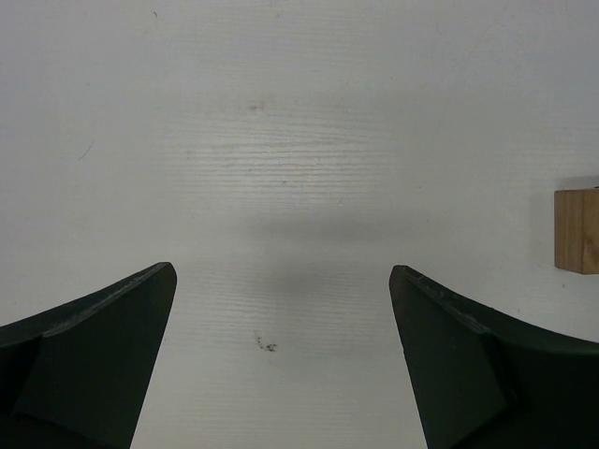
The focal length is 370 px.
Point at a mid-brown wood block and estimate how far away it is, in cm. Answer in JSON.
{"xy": [577, 206], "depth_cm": 25.3}
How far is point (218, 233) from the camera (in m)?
0.28
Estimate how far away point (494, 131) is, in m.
0.27
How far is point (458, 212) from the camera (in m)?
0.28
